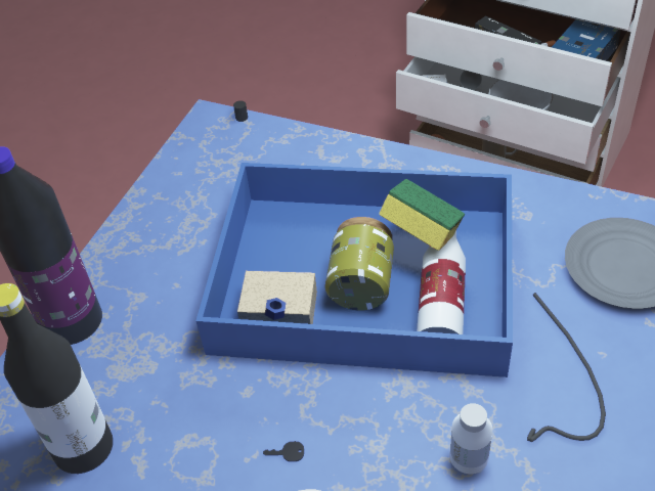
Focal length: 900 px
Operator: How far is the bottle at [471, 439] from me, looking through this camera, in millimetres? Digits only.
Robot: 1013
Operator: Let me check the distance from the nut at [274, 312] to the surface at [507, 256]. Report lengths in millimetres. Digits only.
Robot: 317
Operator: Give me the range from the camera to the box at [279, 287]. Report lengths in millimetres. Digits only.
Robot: 1216
